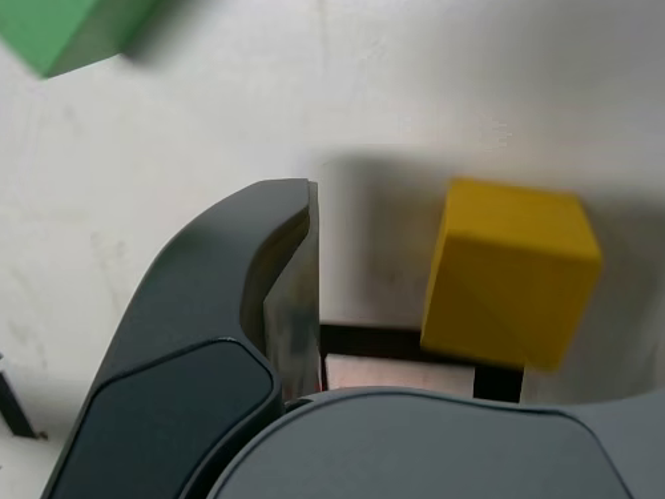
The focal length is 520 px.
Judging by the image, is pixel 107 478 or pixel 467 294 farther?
pixel 467 294

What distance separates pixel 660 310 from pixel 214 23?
18.0 cm

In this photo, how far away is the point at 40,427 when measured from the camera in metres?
0.30

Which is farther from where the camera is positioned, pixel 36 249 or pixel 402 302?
pixel 36 249

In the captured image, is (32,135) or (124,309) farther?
(124,309)

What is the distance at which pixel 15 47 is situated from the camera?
14.0 centimetres

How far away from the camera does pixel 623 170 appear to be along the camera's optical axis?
165 mm

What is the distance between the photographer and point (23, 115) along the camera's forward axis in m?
0.20

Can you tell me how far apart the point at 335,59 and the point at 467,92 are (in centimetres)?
4.2

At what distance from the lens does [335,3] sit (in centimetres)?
15.6

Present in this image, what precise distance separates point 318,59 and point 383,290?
0.09 metres

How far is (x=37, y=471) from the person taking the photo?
12.90 inches

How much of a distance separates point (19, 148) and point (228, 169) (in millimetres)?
92

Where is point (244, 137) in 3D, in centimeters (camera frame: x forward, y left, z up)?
(18.3, 3.2, 4.0)

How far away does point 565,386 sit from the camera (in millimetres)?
211

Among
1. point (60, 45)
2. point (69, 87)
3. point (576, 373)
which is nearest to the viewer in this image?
point (60, 45)

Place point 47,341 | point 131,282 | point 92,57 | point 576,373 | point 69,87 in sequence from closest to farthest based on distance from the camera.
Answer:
point 92,57, point 69,87, point 576,373, point 131,282, point 47,341

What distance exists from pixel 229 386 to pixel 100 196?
16.7 cm

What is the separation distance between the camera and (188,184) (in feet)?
0.65

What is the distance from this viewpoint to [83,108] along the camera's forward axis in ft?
0.62

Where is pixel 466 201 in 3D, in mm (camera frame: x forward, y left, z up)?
(157, -39, 14)

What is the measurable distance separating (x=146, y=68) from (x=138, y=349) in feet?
0.44

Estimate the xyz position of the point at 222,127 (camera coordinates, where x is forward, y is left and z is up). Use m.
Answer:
(0.183, 0.039, 0.044)
